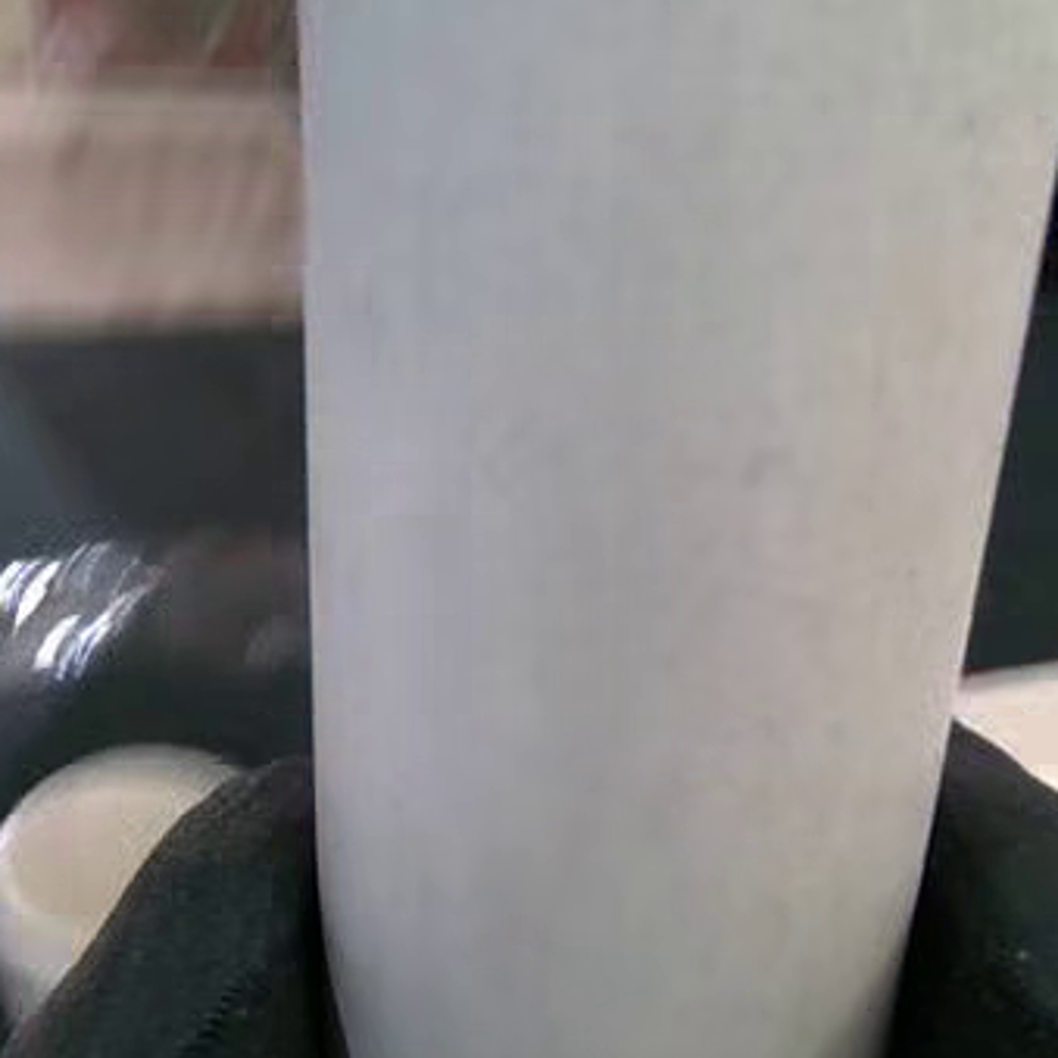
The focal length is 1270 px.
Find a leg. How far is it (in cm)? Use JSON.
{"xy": [644, 541], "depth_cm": 5.6}
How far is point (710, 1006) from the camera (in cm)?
6.5
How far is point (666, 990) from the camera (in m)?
0.064
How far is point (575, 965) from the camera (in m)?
0.063
